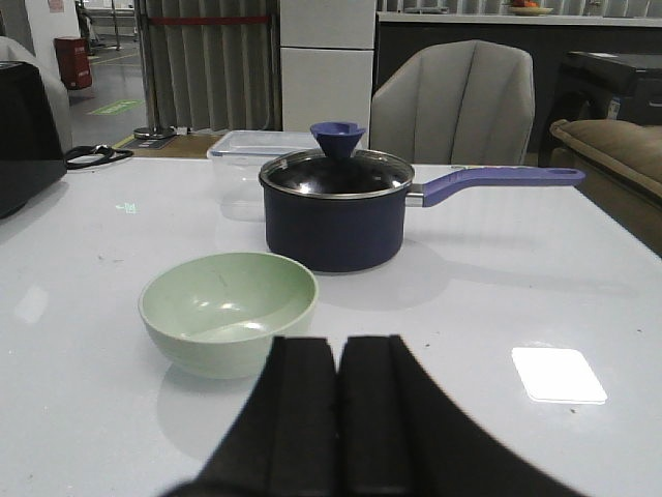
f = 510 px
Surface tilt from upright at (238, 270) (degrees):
19
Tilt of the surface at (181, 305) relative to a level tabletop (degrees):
72
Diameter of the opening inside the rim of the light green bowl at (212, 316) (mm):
132
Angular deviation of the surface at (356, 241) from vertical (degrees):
2
